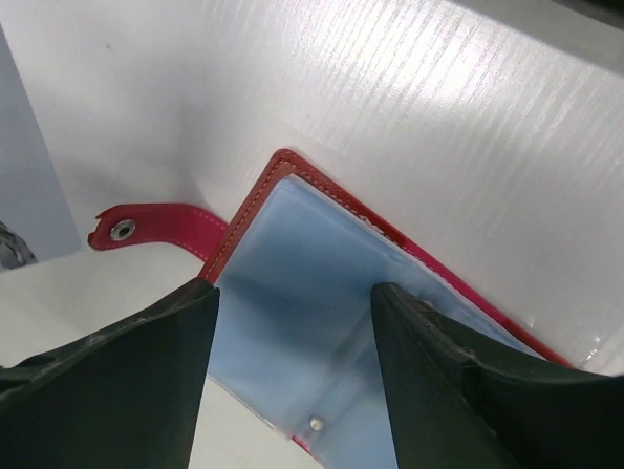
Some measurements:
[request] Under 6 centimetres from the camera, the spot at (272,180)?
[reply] Nope.
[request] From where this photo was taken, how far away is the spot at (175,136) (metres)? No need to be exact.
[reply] About 0.17 metres.
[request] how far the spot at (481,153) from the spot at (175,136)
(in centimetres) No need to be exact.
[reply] About 12 centimetres.
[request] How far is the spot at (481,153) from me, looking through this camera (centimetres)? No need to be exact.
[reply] About 14 centimetres.
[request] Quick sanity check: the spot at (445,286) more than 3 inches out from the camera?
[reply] Yep.
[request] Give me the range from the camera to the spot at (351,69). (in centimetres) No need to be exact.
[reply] About 14 centimetres.
